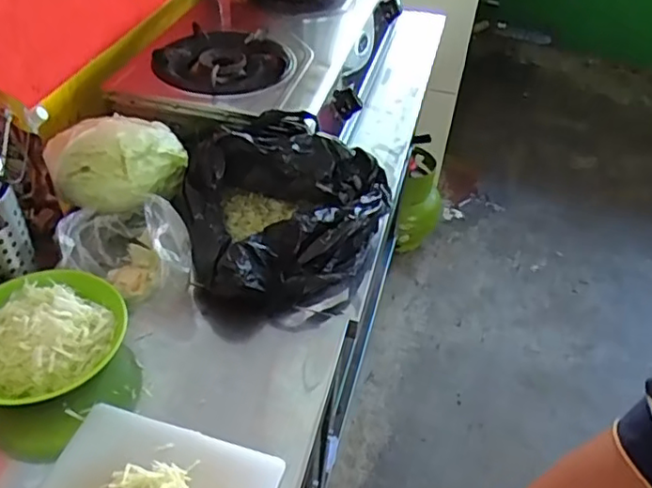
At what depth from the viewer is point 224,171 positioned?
0.801 metres

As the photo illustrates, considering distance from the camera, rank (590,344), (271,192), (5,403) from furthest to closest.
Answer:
1. (590,344)
2. (271,192)
3. (5,403)

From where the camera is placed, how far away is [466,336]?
170.7 centimetres

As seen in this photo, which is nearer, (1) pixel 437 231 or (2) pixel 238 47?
(2) pixel 238 47

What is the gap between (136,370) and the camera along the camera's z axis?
67.1cm

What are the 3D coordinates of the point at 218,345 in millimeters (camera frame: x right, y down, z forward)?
(-127, 120, 728)

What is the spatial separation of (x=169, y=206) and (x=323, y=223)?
0.621 ft

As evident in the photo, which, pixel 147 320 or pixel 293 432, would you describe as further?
pixel 147 320

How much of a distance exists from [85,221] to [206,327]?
19.2cm

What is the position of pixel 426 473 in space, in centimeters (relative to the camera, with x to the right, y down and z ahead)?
(23.7, 54.0, 145.0)

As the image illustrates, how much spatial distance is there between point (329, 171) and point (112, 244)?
0.291 meters

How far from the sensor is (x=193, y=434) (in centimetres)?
61.3

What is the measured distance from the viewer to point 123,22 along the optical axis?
3.315 ft

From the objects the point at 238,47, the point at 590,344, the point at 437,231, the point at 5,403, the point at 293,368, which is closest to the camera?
the point at 5,403

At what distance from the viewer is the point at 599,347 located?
1.671 metres

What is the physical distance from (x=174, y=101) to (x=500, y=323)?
1.188 metres

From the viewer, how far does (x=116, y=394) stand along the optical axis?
64.7 cm

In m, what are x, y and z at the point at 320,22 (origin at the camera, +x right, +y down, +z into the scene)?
(-0.010, -0.426, 1.183)

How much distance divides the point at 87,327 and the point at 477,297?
1325 millimetres

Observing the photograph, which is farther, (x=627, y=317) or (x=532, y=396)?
(x=627, y=317)

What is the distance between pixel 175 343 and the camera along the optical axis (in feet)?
2.326

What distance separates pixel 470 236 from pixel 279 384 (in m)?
1.431

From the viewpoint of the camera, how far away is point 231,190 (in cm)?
86.3
